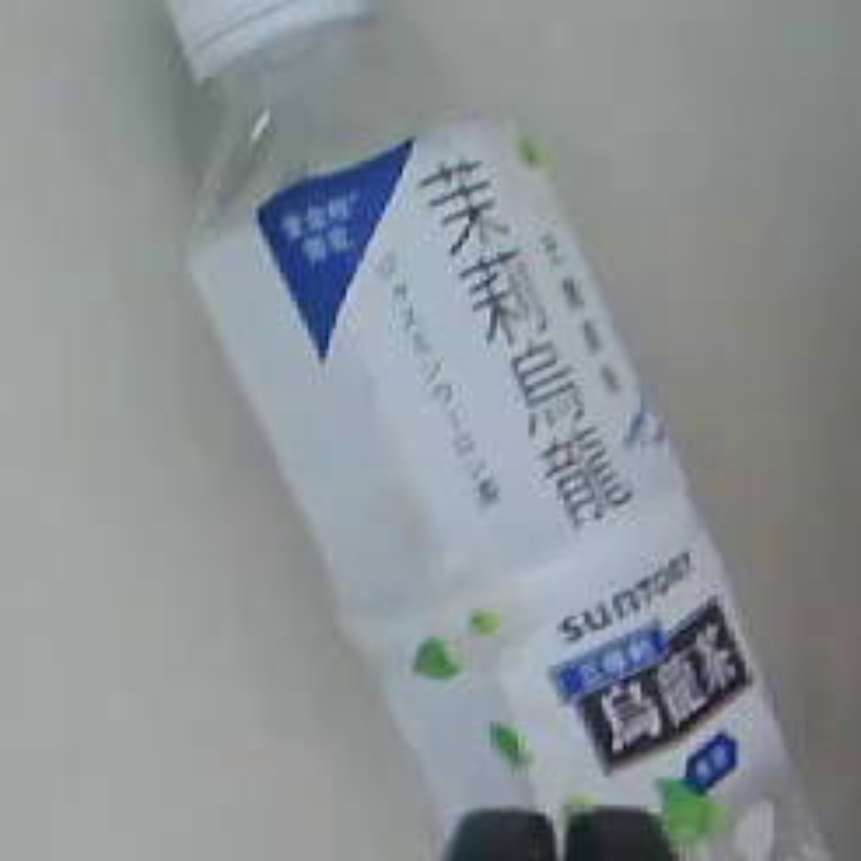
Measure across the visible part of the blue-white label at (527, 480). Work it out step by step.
Real span ≈ 5.8 cm
Opposite edges: (334, 566), (657, 423)
Span in the image = √((657 − 334)² + (566 − 423)²) = 353 px
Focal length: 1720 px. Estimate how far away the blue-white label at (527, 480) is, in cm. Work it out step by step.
Distance from the camera = focal length × real span ÷ span in the image = 1720 × 5.8 ÷ 353 = 28.3 cm
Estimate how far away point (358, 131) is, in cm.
26.8
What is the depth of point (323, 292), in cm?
26.4
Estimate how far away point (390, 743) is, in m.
0.337
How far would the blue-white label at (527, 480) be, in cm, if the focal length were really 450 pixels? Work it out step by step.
Distance from the camera = focal length × real span ÷ span in the image = 450 × 5.8 ÷ 353 = 7.4 cm
